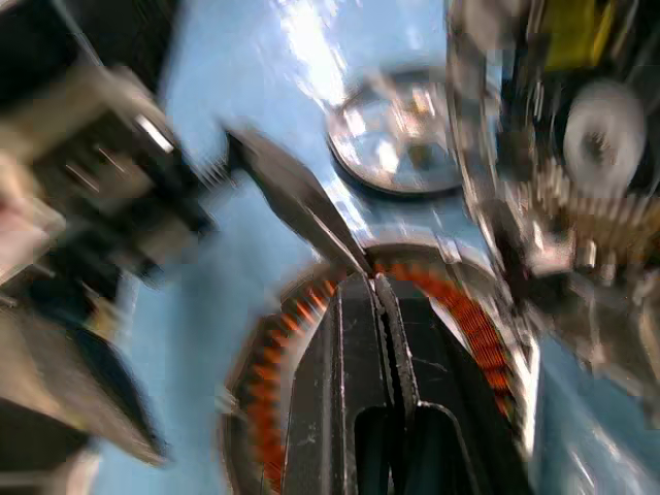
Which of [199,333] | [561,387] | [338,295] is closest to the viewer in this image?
[338,295]

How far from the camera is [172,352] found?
21.3 cm

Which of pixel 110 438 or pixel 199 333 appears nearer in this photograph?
pixel 110 438

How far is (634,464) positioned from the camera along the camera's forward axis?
120 millimetres

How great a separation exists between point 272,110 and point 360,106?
3.50 inches

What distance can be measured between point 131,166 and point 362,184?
124mm

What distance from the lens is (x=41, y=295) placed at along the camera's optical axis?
0.112 meters

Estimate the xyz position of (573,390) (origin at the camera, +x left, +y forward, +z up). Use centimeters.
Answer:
(-8.1, 13.4, -4.6)

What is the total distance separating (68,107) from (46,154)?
0.56 inches

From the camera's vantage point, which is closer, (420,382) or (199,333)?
(420,382)

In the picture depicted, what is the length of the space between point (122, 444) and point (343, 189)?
16.4cm

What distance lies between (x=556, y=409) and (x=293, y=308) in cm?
9.4

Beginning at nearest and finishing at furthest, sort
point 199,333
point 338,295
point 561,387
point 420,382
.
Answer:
1. point 420,382
2. point 338,295
3. point 561,387
4. point 199,333

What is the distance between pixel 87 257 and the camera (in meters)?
0.123

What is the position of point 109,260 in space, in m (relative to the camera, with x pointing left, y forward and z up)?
(0.068, 0.128, -0.003)

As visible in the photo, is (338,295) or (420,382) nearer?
(420,382)

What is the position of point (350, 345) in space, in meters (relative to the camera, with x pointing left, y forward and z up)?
(-0.004, 0.065, -0.015)

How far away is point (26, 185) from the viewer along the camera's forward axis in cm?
11.0

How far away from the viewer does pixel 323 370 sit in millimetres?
65

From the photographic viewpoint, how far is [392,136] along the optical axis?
0.218m

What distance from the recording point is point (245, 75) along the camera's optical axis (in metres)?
0.352

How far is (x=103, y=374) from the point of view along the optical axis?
10.0cm
